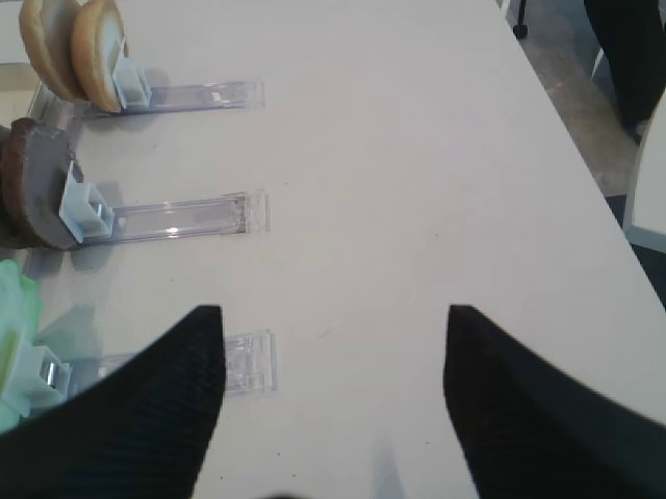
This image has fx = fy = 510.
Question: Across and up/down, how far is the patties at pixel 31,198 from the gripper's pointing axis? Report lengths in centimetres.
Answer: The gripper should go 18.8 centimetres left and 2.9 centimetres down.

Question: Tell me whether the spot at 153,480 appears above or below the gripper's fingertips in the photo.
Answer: The spot at 153,480 appears below the gripper's fingertips in the photo.

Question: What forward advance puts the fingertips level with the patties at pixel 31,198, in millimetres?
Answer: Looks like 203 millimetres.

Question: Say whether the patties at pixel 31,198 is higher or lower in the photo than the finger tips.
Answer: The patties at pixel 31,198 is higher in the photo.

